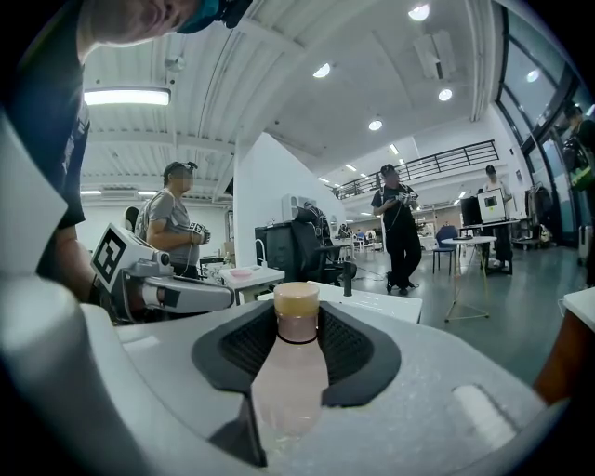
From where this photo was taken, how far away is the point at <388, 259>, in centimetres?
approx. 360.4 cm
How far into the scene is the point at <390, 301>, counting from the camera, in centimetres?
approx. 51.5 cm
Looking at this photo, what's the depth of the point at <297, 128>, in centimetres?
approx. 501.3 cm
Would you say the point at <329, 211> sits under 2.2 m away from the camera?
no
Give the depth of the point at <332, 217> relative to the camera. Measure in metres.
approx. 4.265 m
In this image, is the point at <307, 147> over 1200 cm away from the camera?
no
